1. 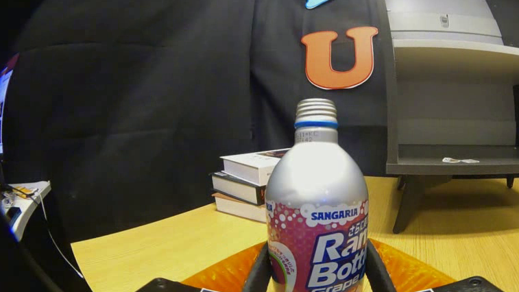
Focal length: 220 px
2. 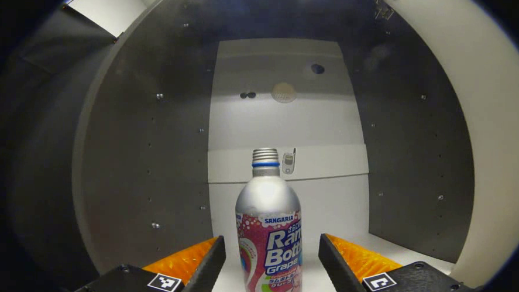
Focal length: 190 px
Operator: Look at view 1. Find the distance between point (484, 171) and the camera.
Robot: ~17.3 cm.
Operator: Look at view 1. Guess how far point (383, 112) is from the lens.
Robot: ~59.7 cm.
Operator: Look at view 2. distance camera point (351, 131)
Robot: ~37.6 cm.
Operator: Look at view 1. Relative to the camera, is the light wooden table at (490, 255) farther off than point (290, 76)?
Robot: No.
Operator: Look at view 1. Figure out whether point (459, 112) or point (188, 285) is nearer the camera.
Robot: Point (188, 285).
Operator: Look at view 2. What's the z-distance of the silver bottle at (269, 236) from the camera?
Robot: ~13.5 cm.
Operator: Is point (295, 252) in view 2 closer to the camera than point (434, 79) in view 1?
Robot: Yes.
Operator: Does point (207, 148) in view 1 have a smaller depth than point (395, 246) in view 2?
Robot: No.
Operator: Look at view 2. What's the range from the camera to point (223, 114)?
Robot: ~39.4 cm.
